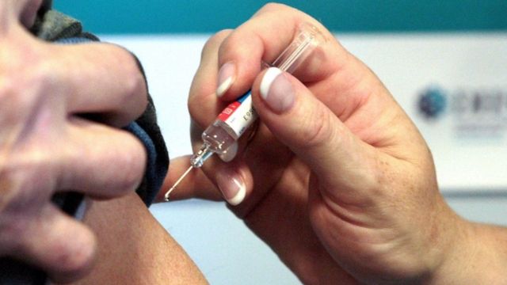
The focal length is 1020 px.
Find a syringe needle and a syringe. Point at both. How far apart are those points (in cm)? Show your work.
Syringe needle: pixel (176, 184), depth ≈ 41.3 cm
Syringe: pixel (244, 104), depth ≈ 39.2 cm
Gap across the image ≈ 4.2 cm
Depth gap = 41.3 - 39.2 = 2.1 cm
Total distance = √(gap across the image² + depth gap²) = √(4.2² + 2.1²) = 4.7 cm
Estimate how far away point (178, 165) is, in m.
0.459
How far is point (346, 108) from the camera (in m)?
0.450
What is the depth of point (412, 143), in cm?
44.4
